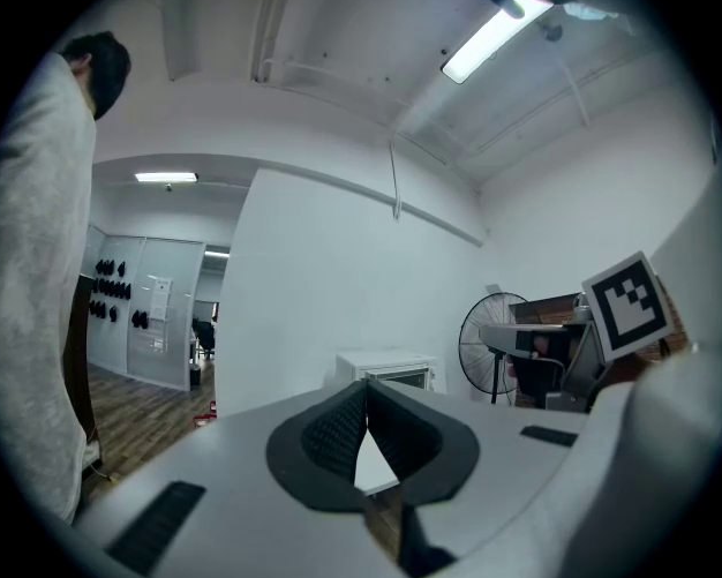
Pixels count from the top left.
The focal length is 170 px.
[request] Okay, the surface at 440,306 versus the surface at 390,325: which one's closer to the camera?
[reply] the surface at 390,325
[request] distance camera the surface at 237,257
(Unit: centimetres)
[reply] 78.7 cm
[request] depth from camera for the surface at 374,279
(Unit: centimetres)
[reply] 109.1 cm
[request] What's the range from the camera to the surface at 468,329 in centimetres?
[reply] 111.5 cm
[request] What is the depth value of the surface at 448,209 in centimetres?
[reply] 150.4 cm
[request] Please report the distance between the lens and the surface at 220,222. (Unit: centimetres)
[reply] 221.8 cm
